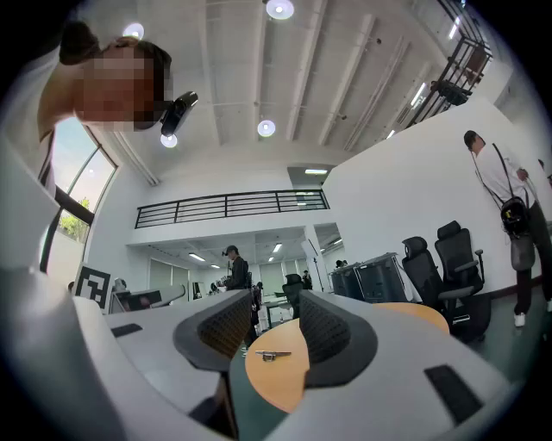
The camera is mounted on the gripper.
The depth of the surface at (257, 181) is 4.11 m.
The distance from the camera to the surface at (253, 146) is 4.53 m.
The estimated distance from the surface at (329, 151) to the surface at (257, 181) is 3.49 m.
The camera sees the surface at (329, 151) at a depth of 4.97 m.
